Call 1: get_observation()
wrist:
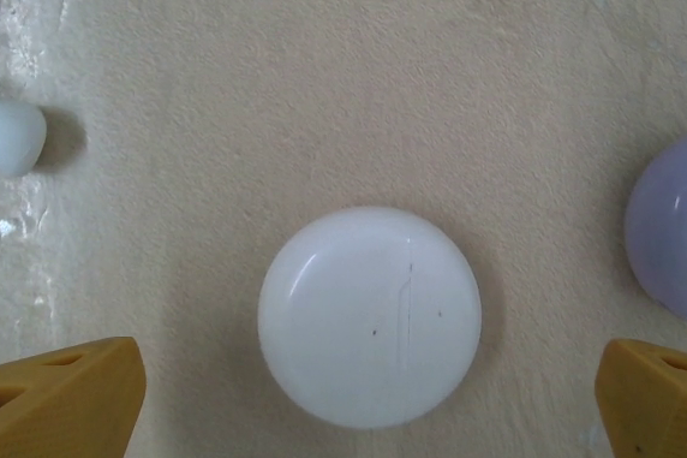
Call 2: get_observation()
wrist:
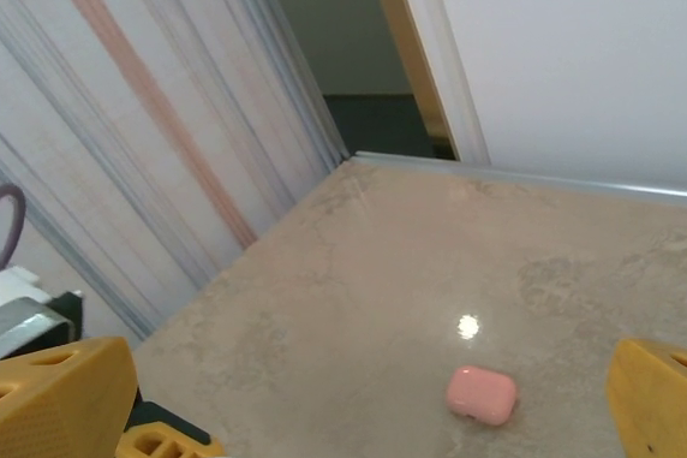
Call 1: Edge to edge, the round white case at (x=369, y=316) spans 49 millimetres.
